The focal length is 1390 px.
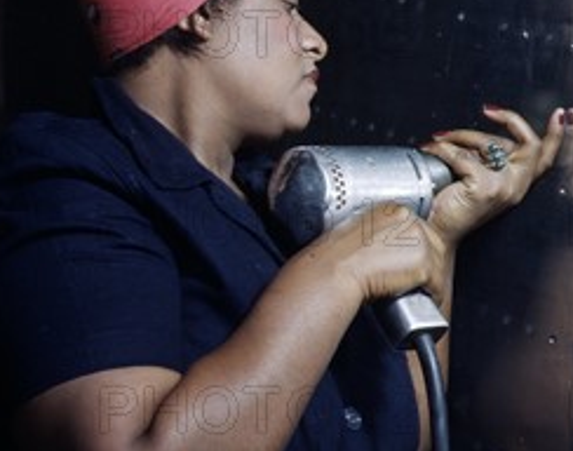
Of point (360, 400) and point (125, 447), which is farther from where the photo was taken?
point (360, 400)

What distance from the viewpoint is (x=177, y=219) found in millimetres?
1514

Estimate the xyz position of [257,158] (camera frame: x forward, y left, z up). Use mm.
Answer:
(1823, 38, 88)

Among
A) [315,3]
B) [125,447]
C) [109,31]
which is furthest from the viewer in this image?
[315,3]

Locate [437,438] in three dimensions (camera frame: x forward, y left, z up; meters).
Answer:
(1.56, -0.17, -0.24)

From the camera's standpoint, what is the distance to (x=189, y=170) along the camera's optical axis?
155cm

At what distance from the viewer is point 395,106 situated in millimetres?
1803

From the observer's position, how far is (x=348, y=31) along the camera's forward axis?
1.86 m

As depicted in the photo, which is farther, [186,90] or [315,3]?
[315,3]

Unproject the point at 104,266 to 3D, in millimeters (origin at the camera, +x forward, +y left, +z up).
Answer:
(1406, 182, -41)

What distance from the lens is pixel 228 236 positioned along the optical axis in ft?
5.14

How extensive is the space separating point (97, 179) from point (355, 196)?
11.2 inches

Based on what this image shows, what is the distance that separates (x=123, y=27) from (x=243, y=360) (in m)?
0.44

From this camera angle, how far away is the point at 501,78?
165cm

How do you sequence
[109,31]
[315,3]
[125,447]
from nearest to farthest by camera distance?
1. [125,447]
2. [109,31]
3. [315,3]

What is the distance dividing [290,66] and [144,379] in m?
0.42

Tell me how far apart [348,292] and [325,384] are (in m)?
0.19

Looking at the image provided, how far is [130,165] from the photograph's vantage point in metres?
1.52

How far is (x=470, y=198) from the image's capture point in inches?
63.9

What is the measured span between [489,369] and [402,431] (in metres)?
0.16

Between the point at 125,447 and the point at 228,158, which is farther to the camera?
the point at 228,158

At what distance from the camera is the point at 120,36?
5.18 feet

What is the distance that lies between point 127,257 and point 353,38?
0.57 metres
